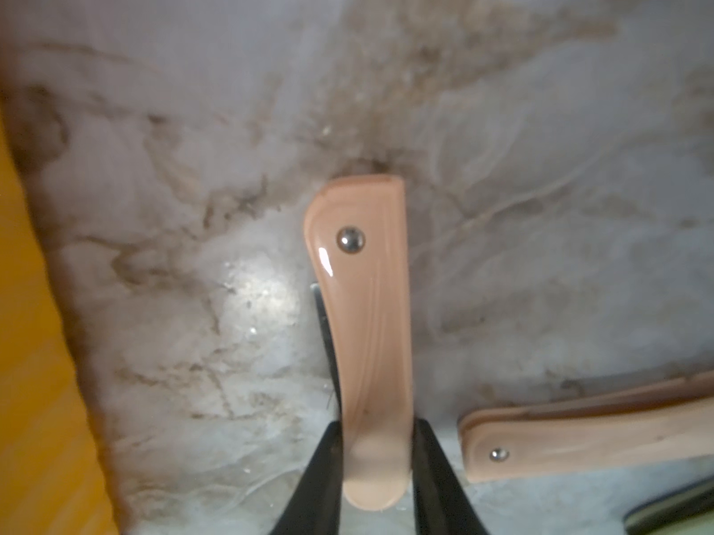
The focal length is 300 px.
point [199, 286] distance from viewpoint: 3 inches
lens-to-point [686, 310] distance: 3 inches
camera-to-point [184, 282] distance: 3 inches
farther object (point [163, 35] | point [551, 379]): Point [551, 379]
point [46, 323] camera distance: 3 inches
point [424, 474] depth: 3 inches
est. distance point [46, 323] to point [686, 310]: 6 inches
